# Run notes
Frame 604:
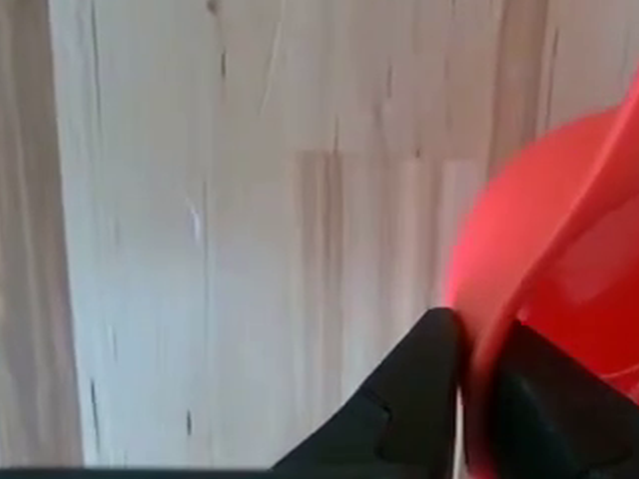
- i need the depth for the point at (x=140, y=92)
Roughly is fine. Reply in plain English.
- Depth: 0.13 m.
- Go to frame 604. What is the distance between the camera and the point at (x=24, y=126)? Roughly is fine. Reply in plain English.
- The depth is 0.14 m.
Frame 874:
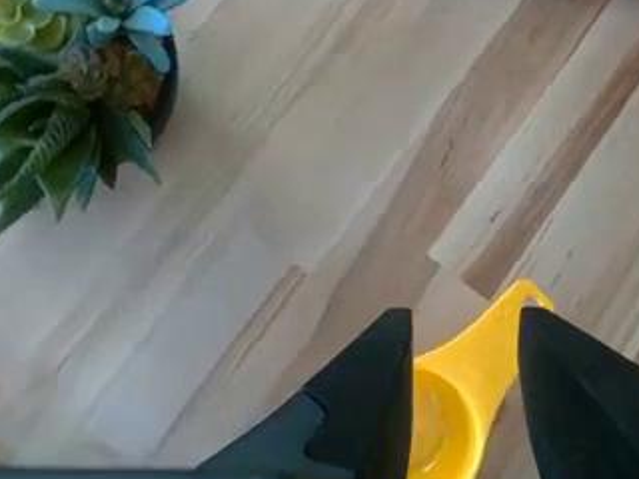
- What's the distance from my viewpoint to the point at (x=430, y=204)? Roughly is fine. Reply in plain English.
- Roughly 0.36 m from the viewpoint.
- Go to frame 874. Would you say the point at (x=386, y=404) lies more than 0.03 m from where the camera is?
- Yes
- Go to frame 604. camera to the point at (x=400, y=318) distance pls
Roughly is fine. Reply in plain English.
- Roughly 0.15 m from the viewpoint.
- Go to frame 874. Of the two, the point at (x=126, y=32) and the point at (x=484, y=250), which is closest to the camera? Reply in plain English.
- The point at (x=126, y=32) is closest.
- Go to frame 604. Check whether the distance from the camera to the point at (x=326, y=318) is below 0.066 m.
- No
